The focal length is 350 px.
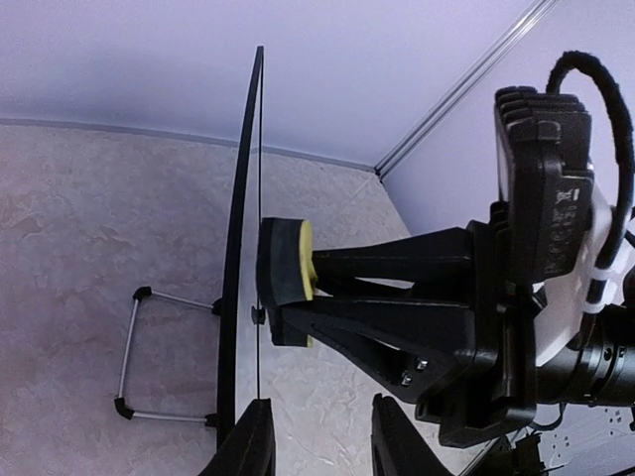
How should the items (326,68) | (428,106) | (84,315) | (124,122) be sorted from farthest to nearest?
(428,106) > (326,68) > (124,122) > (84,315)

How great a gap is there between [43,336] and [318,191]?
561 mm

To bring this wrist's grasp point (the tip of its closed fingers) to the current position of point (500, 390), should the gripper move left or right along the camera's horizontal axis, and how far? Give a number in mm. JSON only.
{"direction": "right", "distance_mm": 64}

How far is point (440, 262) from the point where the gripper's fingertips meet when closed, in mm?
80

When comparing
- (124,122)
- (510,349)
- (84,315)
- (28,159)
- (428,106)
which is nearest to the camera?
(510,349)

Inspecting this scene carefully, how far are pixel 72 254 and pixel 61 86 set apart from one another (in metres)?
0.28

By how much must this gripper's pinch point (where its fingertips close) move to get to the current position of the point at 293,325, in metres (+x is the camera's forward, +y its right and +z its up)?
(0.059, -0.013, 0.012)

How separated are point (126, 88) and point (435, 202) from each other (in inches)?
29.31

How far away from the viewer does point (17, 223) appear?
320mm

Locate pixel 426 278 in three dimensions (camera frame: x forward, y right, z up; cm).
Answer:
(14.7, 4.7, -1.7)

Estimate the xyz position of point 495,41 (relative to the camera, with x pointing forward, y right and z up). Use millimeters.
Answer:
(677, 426, 476)

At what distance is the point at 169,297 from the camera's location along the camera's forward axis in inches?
15.73

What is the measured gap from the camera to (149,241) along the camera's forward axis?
42.9 centimetres

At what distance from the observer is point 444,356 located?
4.48 inches

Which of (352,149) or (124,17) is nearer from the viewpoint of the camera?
(124,17)

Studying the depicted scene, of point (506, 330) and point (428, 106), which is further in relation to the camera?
point (428, 106)

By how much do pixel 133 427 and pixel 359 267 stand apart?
0.31m

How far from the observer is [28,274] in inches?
11.90

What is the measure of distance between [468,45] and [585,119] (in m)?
0.79

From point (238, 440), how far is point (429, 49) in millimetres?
777

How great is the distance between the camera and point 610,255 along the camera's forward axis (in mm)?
70

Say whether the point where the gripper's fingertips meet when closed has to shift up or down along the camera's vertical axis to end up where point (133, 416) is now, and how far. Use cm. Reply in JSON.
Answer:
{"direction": "down", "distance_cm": 13.3}

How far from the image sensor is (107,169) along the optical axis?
44.9 centimetres

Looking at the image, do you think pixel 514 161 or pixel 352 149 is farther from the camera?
pixel 352 149

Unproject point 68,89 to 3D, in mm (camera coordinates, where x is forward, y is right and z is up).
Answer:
(421, -394, 236)

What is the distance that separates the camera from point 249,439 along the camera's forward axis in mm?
71

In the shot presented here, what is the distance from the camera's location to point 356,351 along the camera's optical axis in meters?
0.15
